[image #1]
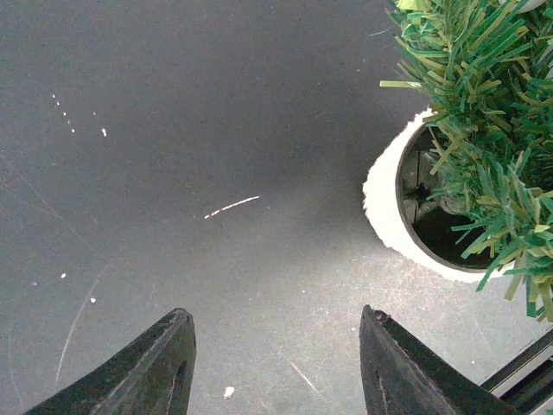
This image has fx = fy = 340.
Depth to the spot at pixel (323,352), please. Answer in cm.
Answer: 24.5 cm
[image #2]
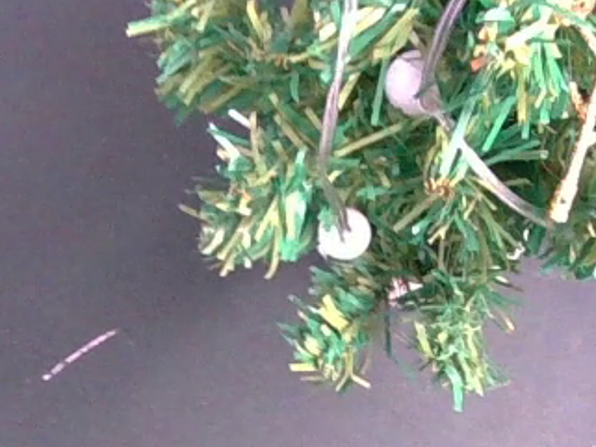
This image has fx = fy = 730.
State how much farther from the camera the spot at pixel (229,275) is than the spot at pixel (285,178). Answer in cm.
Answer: 19.4 cm
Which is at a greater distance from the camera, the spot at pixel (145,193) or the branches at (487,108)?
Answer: the spot at pixel (145,193)
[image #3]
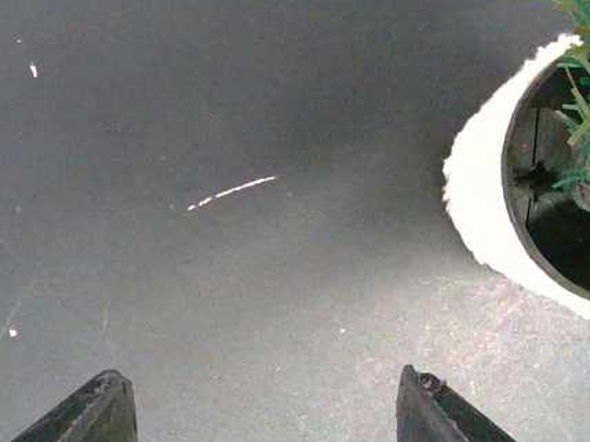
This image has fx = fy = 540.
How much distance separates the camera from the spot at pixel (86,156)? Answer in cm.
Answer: 23.2 cm
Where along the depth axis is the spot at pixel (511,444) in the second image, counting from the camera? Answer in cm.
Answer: 35.4 cm
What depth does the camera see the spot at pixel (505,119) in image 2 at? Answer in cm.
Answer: 15.3 cm
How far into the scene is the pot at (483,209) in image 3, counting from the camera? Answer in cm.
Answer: 20.6 cm
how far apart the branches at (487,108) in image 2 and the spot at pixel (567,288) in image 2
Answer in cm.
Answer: 26.5 cm
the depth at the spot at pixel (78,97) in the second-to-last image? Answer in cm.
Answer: 39.4 cm
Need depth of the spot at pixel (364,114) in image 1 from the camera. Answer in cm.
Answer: 25.4 cm
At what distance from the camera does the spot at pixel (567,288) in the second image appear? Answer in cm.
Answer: 38.0 cm
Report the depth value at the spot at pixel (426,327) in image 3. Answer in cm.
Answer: 25.1 cm
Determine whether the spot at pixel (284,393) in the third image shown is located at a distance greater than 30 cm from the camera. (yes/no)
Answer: no
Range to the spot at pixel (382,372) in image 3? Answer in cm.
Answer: 24.9 cm
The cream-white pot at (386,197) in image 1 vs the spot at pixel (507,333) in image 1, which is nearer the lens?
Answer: the cream-white pot at (386,197) in image 1
